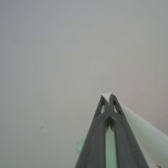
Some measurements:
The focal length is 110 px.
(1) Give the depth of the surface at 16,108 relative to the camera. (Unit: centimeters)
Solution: 36.6 cm.
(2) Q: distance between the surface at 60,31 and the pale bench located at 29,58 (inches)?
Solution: It comes to 4.7 in.
